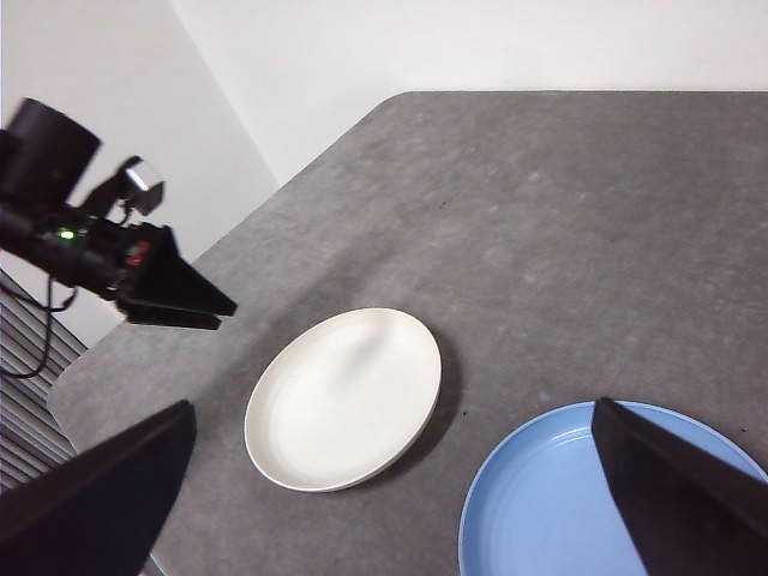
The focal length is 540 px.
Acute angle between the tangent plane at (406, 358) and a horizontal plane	18°
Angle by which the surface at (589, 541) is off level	3°
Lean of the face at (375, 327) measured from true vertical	60°
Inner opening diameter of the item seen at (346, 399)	19.1 centimetres
